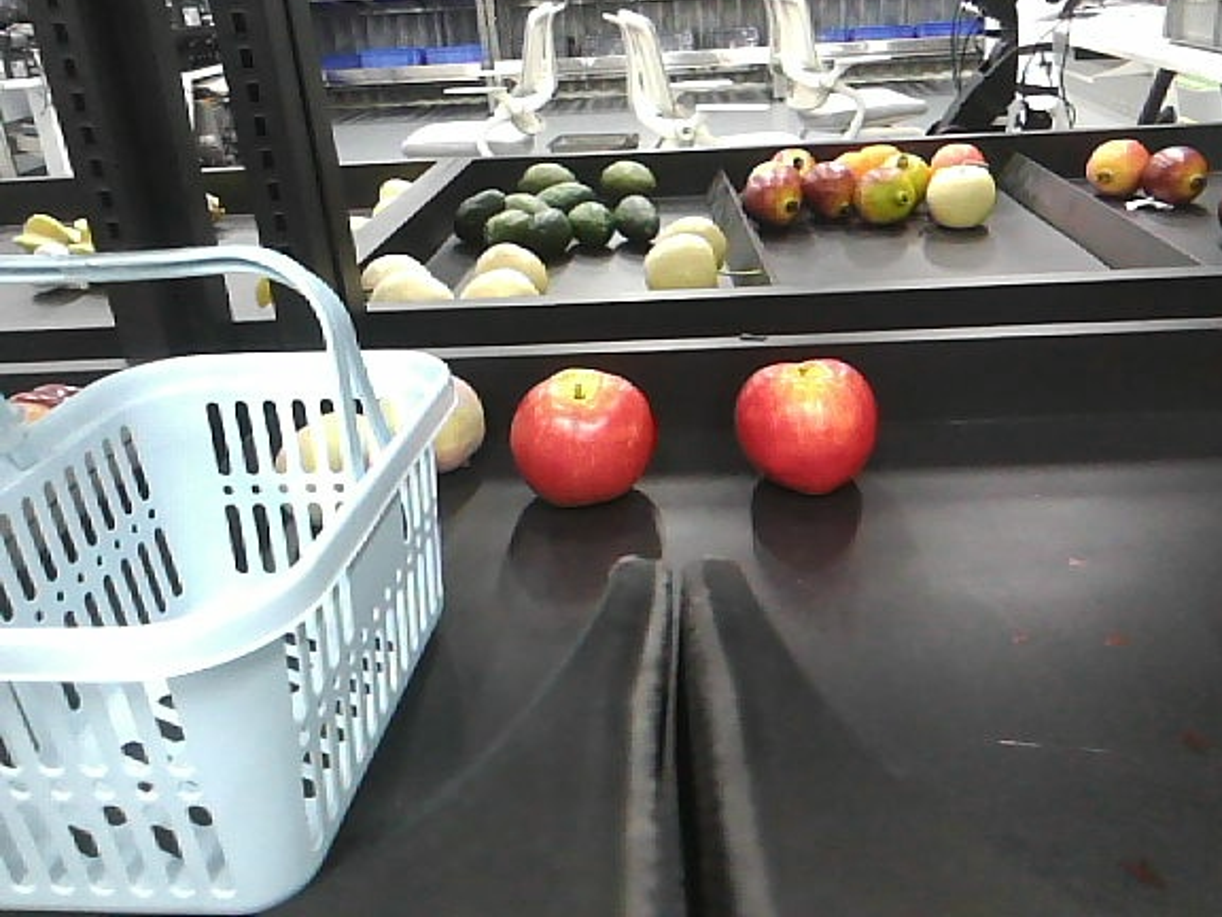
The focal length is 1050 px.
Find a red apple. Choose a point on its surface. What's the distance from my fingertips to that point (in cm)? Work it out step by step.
Where the fingertips would meet: at (672, 639), depth ≈ 12.0 cm
Red apple: at (802, 412), depth ≈ 68.4 cm
Ahead = object depth − fingertip depth = 68.4 − 12.0 = 56.4 cm
Right of the fingertips ≈ 8.6 cm
Down from the fingertips ≈ -0.7 cm
Straight-line distance = √(ahead² + right² + down²) = √(56.4² + 8.6² + (-0.7)²) = 57.1 cm
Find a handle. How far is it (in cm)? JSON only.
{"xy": [100, 264], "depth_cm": 42.0}
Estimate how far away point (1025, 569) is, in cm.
62.0
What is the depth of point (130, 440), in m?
0.588
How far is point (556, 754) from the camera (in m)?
0.077
